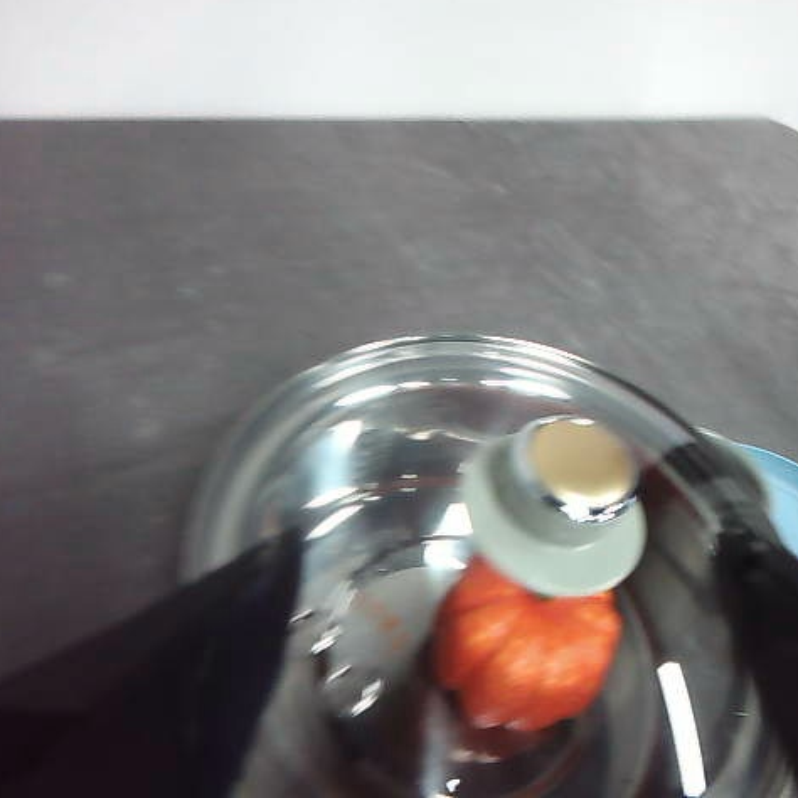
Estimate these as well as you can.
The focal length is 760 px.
Which of the orange pumpkin @ (524, 655) or the lid @ (411, 453) is nearest the gripper's fingertips?
Answer:
orange pumpkin
